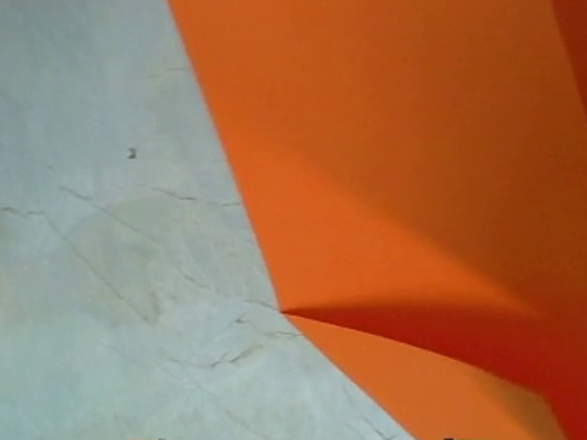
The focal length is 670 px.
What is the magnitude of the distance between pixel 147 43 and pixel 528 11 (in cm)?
10.9

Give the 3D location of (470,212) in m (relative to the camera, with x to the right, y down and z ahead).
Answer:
(0.032, -0.001, 0.123)

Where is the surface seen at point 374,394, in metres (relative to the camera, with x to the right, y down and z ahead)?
(0.019, 0.040, 0.154)

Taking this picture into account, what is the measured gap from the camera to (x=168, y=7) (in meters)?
0.18

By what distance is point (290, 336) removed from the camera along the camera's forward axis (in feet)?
0.56

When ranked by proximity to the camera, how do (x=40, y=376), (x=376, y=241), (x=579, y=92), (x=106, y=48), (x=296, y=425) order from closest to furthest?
(x=579, y=92), (x=376, y=241), (x=296, y=425), (x=106, y=48), (x=40, y=376)

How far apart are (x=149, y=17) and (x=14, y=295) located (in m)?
0.13

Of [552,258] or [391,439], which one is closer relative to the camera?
[552,258]

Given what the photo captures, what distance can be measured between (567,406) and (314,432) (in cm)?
7.1

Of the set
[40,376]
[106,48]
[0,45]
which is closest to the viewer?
[106,48]

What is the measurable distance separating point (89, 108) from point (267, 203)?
0.08 metres

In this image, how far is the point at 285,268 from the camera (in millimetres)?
162

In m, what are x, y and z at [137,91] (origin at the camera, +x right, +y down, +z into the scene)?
(-0.044, -0.037, 0.190)

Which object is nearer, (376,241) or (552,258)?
(552,258)

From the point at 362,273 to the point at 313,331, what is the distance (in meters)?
0.03

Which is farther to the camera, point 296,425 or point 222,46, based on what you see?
point 296,425

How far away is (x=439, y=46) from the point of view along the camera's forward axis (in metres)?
0.12

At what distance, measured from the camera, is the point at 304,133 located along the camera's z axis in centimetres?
14.4

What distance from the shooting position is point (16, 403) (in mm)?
266

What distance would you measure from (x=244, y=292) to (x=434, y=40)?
0.09m

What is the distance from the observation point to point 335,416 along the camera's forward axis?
0.17 meters

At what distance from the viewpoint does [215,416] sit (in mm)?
193

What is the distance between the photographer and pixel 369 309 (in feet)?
0.47
